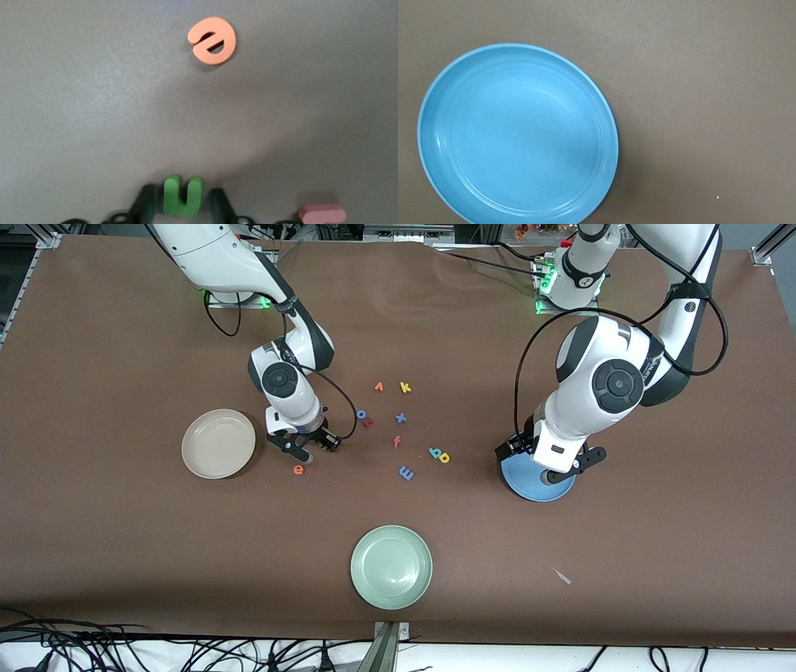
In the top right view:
Could a parallel gripper set to 0.13 m close around the blue plate at [464, 193]?
no
the depth at the blue plate at [464, 193]? No need to be exact.
approx. 0.35 m
